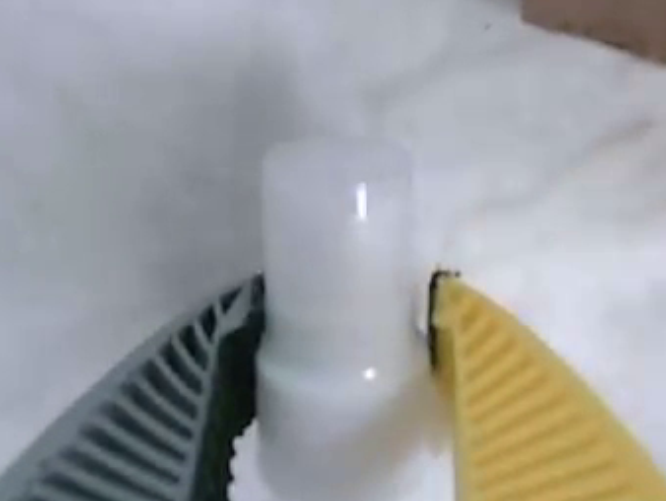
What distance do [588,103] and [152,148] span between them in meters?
0.07

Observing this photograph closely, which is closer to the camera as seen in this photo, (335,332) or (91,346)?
(335,332)

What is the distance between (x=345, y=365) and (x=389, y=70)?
44mm

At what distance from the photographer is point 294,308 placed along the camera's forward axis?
0.11 meters

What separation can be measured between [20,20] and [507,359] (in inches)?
3.16

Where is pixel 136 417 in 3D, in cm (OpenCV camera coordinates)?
(-2.1, 1.8, 10.1)

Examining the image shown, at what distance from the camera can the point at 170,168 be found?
13.0cm

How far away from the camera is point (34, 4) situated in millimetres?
123

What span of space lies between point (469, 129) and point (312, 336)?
0.135 ft

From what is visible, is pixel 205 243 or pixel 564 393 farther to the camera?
pixel 205 243

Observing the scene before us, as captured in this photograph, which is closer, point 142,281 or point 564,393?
point 564,393

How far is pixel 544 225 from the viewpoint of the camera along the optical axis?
5.33 inches

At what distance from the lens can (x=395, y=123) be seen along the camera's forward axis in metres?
0.13

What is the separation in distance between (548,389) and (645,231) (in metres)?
0.04

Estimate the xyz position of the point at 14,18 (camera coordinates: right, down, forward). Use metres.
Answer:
(-0.044, -0.032, 0.123)

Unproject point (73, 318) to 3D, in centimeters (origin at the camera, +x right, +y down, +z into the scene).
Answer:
(-3.8, 1.0, 13.5)

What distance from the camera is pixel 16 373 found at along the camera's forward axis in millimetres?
136

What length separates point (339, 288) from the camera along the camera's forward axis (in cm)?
11.0

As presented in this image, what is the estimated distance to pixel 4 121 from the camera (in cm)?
12.6

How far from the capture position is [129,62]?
0.12 meters

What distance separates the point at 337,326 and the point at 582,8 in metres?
0.05
